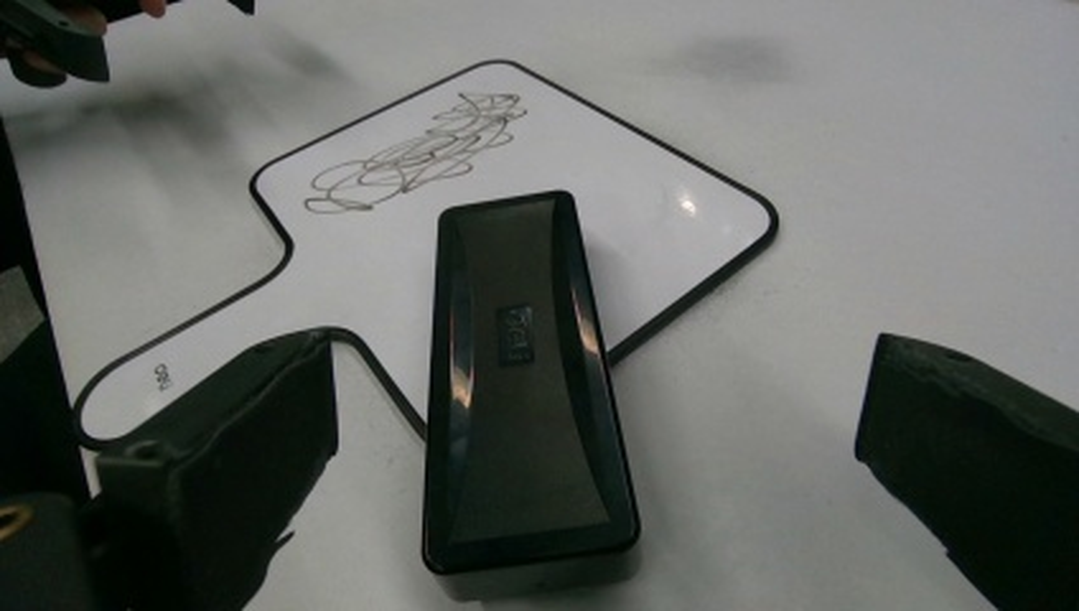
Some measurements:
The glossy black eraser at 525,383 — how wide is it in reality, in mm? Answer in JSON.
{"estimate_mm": 49}
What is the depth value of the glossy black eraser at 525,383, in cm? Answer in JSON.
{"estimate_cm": 14.8}
